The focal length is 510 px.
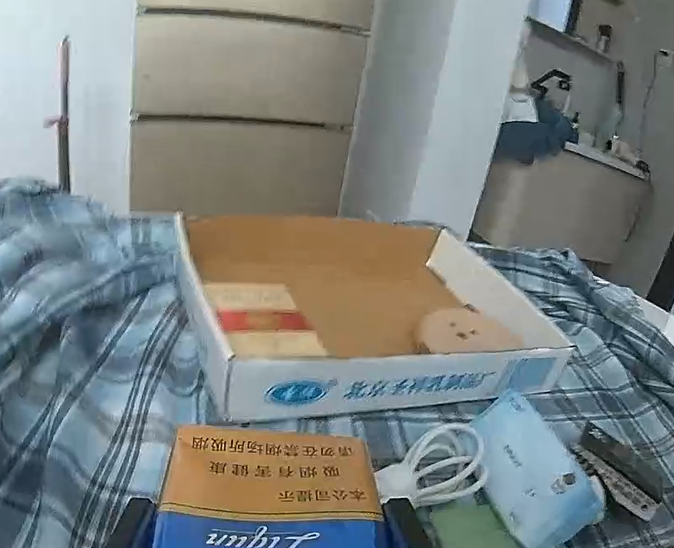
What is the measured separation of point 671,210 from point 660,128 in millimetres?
353

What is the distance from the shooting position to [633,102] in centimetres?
193.1

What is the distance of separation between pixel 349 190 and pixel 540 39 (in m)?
1.026

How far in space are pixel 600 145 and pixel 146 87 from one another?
1844mm

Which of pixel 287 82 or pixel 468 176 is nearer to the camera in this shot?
pixel 287 82

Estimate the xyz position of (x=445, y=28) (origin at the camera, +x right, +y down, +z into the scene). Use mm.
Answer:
(312, -688, 1286)

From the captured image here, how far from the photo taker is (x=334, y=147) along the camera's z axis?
4.063 feet

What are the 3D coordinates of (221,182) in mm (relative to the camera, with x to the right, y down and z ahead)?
(-266, -221, 1183)

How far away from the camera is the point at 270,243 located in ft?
1.331

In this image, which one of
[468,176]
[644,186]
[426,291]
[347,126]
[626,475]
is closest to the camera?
[626,475]

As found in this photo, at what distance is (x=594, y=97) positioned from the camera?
200.5 cm

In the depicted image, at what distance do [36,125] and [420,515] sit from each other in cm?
161.8

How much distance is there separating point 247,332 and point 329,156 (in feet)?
3.358

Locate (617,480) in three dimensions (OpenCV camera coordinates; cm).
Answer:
(15.9, 10.3, 23.5)

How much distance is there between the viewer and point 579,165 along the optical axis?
1.563 m

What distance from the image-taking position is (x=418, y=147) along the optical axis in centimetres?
143.7

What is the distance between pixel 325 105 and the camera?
1.182 m

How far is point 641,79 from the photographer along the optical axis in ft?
6.167

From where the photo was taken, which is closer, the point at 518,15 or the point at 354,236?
the point at 354,236

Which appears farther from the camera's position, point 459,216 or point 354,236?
point 459,216

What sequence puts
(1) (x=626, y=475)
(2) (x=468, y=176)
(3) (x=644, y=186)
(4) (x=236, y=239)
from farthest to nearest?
(3) (x=644, y=186) > (2) (x=468, y=176) > (4) (x=236, y=239) > (1) (x=626, y=475)

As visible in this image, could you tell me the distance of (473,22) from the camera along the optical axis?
4.166 feet

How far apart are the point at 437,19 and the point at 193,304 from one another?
1333 millimetres
